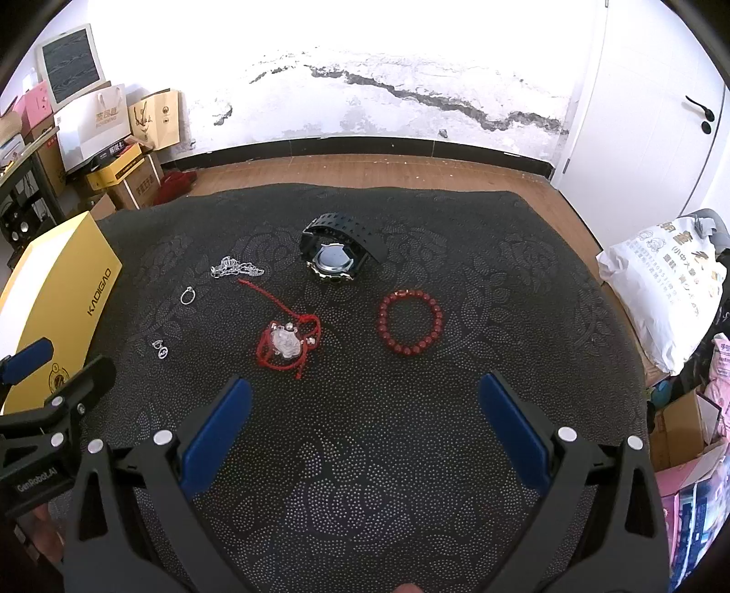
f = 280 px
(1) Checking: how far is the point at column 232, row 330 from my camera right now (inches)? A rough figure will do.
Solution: 10 inches
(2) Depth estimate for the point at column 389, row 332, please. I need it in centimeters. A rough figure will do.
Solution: 25 centimeters
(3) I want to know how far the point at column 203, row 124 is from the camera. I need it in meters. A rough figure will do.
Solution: 1.16 meters
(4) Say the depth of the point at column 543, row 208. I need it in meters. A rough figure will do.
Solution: 1.19 meters
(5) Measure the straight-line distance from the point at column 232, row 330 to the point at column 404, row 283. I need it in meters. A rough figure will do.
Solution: 0.17 meters
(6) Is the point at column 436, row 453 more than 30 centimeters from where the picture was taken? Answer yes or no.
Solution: no
